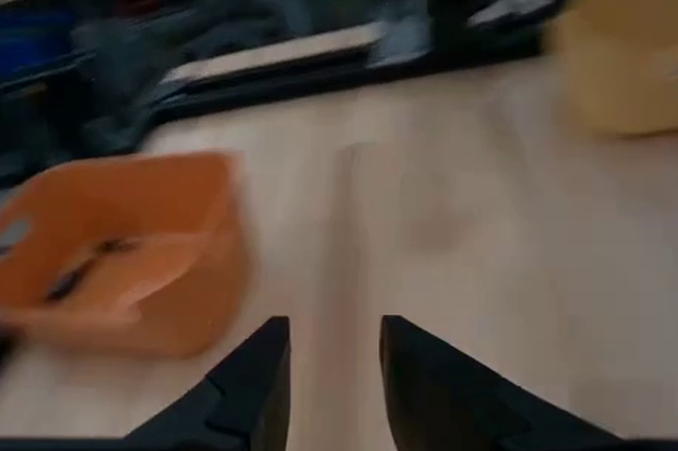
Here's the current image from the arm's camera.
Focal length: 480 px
(1) What distance lies between the orange bin at column 151, row 303 and the tips of the gripper?
Solution: approximately 7.2 in
